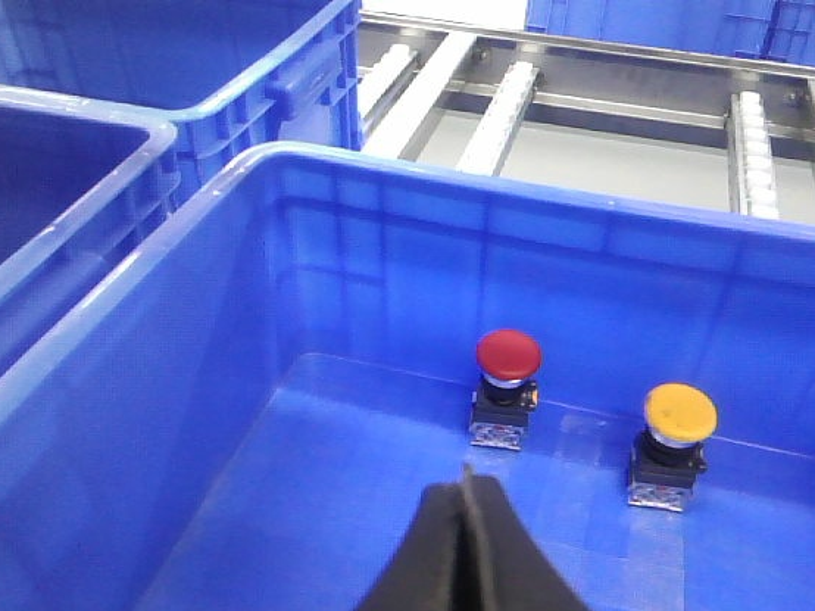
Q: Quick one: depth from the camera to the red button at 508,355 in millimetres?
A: 425 millimetres
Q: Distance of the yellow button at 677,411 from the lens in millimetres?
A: 397 millimetres
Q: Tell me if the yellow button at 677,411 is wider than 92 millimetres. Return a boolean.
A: false
